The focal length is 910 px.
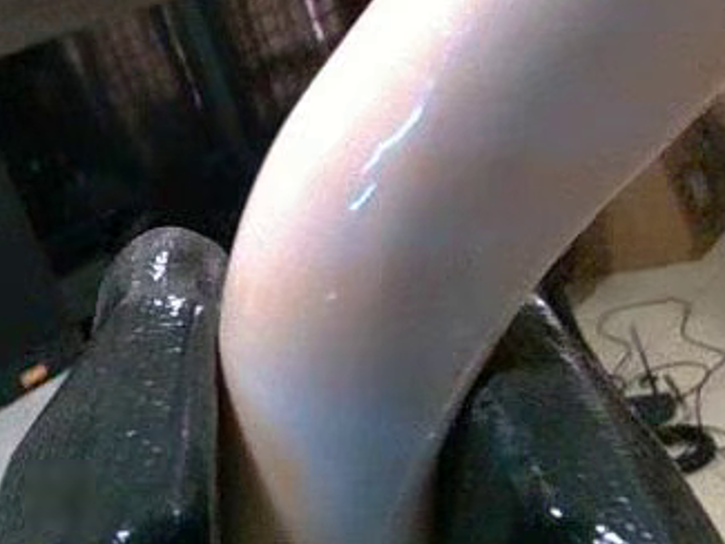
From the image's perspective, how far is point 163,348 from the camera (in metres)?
0.071

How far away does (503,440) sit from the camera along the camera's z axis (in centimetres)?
6.4

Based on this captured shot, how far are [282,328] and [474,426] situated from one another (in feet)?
0.050

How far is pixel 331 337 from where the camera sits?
0.214 feet

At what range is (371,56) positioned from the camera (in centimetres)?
6.5

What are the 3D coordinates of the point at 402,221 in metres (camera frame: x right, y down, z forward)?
(0.003, -0.004, 0.064)

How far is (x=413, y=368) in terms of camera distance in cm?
6.6

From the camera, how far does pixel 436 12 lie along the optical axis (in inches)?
2.45

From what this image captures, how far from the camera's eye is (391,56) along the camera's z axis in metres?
0.063

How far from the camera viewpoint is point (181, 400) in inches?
2.53

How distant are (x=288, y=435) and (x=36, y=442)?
19 mm

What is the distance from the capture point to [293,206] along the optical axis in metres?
0.067

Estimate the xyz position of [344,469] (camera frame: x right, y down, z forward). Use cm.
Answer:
(-0.1, 1.4, 6.8)

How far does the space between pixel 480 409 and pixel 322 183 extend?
0.064 feet

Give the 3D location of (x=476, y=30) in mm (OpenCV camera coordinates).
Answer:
(8, -16, 61)
